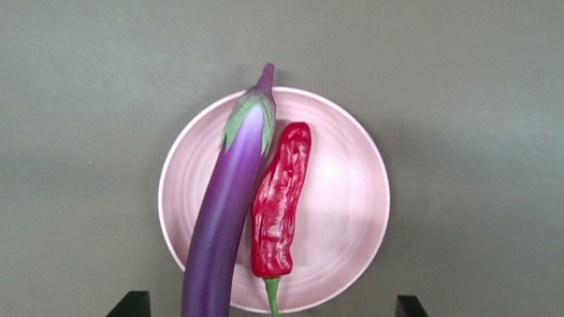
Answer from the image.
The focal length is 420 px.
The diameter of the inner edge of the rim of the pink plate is 19 centimeters.
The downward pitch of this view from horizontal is 83°.
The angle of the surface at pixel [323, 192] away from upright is 87°.
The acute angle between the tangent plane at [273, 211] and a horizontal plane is 3°.
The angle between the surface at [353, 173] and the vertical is 66°.
